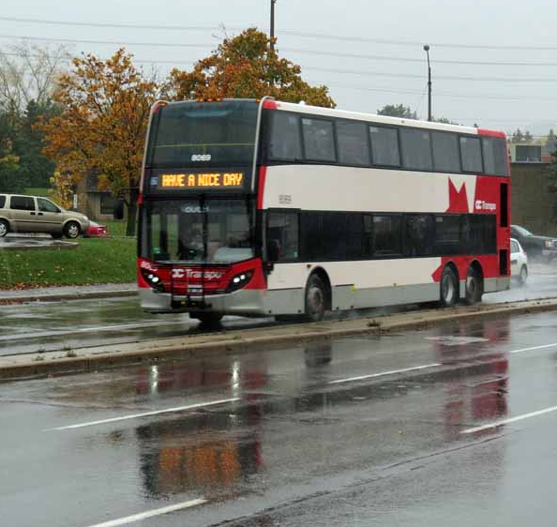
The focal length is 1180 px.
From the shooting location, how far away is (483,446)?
402 inches

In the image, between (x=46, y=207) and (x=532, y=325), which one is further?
(x=46, y=207)

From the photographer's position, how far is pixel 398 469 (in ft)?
30.3

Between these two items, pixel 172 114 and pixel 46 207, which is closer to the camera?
pixel 172 114

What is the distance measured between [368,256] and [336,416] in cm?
1344

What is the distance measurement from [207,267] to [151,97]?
127 feet

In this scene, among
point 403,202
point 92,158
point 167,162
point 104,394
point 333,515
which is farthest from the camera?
point 92,158

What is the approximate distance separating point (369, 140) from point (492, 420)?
14.2 metres

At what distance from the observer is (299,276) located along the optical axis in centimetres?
2285

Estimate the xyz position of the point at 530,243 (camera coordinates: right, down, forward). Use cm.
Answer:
(1249, -100, 5862)

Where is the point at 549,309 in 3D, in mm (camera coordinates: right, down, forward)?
(6090, 1045, 26625)

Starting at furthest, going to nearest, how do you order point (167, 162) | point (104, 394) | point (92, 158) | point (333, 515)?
point (92, 158), point (167, 162), point (104, 394), point (333, 515)

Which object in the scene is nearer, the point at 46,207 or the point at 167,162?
the point at 167,162

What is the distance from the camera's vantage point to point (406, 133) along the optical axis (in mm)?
26502

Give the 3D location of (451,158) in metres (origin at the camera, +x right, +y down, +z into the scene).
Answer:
(4.14, -2.50, 28.29)

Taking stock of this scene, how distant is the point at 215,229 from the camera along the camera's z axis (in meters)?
21.8

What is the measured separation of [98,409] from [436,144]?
16.9 meters

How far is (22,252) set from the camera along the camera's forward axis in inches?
1439

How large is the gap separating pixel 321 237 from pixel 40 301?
9.84 meters

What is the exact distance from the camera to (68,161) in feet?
202

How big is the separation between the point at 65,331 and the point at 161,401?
918cm

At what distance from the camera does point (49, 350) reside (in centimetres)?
1669

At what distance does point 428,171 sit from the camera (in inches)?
1072
